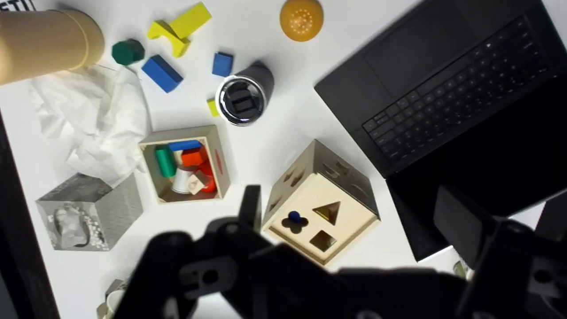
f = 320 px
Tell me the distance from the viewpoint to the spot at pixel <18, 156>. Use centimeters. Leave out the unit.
70.2

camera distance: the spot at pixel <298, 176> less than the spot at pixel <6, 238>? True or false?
true

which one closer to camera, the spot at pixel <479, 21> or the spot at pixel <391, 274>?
spot at pixel <391, 274>

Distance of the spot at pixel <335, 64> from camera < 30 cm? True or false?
false

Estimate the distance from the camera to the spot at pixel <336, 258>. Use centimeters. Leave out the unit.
54.8

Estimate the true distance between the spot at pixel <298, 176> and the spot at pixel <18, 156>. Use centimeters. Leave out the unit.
61.8

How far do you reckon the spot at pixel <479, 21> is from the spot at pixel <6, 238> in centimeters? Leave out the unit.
255.4

